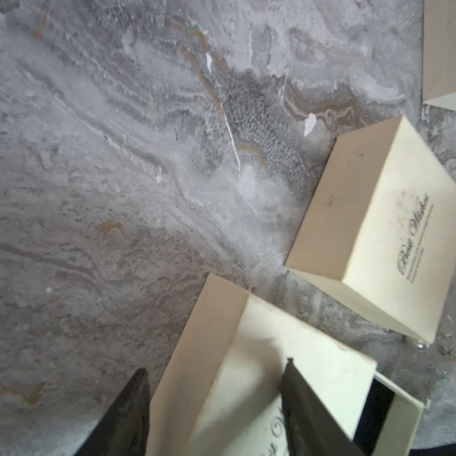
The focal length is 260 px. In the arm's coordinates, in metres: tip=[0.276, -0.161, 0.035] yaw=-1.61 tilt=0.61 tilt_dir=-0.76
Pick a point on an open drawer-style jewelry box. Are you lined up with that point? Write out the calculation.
Open drawer-style jewelry box: pixel (255, 393)
Going straight down, the gripper lands at: (214, 376)
Error right in the picture: about 0.010 m
Error up in the picture: about -0.002 m
Picture right, in the arm's axes = (cos(yaw), sin(yaw)) = (cos(-1.61), sin(-1.61)) = (-0.039, -0.999)
Picture up, in the arm's axes = (-sin(yaw), cos(yaw)) = (0.999, -0.039)
Move = error right * picture right + error up * picture up = 0.010 * (-0.039, -0.999) + (-0.002) * (0.999, -0.039) = (-0.002, -0.010) m
Goal = tip + move = (0.276, -0.161) + (-0.002, -0.010) = (0.274, -0.171) m
Distance to move = sqrt((-0.002)^2 + (-0.010)^2) = 0.010 m
Lined up (within 0.02 m)? 0.010 < 0.02, so yes
